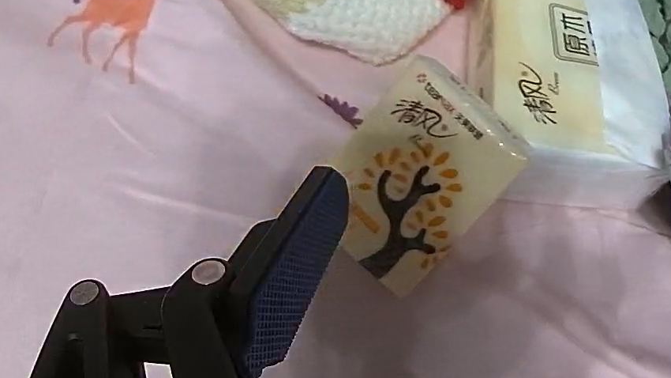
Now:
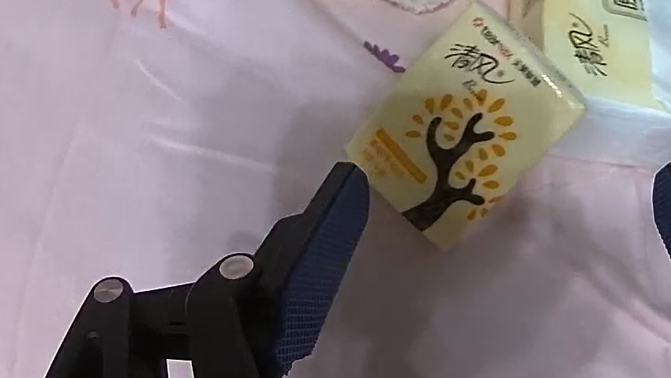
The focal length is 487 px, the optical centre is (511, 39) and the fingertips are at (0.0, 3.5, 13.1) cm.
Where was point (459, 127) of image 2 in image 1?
[407, 180]
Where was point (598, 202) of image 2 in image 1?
[556, 244]
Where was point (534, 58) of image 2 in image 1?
[477, 111]
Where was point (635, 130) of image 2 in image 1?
[587, 175]
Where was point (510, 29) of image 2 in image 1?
[456, 83]
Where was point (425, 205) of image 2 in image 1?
[379, 254]
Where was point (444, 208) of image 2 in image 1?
[397, 257]
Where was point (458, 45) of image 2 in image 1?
[403, 101]
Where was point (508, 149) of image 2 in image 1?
[455, 201]
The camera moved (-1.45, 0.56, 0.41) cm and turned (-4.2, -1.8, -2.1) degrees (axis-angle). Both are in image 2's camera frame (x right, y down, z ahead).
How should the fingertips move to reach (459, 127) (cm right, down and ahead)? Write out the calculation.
In image 1: (407, 180)
Lens distortion: too large to triangulate
Depth by eye ≈ 15.5 cm
Right of the camera = (x − centre x) × depth / focal length = (459 − 511) × 15.5 / 487 = -1.7 cm
Down from the camera = (y − centre y) × depth / focal length = (127 − 39) × 15.5 / 487 = 2.8 cm
Offset = (right, down, depth) − fingertips = (-1.7, 2.8, 15.5) − (0.0, 3.5, 13.1) = (-1.7, -0.7, 2.4) cm
Is that point where the fingertips would close? no
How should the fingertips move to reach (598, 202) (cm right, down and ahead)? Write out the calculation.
In image 1: (556, 244)
Lens distortion: large, but it mostly cancels out here
Corrected for the turn = (556, 244) rotated by (4.2, 1.8, 2.1) degrees = (563, 205)
Disparity in x = 563 − 598 = -35 px
Pixels from centre = 563 − 511 = 52 px
Depth = (focal length × move right − pixels from centre × move ahead) / disparity = (487 × (-1.45) − 52 × 0.41) / (-35) = (-706.15 − 21.32) / (-35) = -727.47 / (-35) = 20.8 cm
Right of the camera ≈ 3.9 cm
Down from the camera ≈ 7.3 cm
Offset = (right, down, depth) − fingertips = (3.9, 7.3, 20.8) − (0.0, 3.5, 13.1) = (3.9, 3.8, 7.7) cm
Is that point where the fingertips would close? no
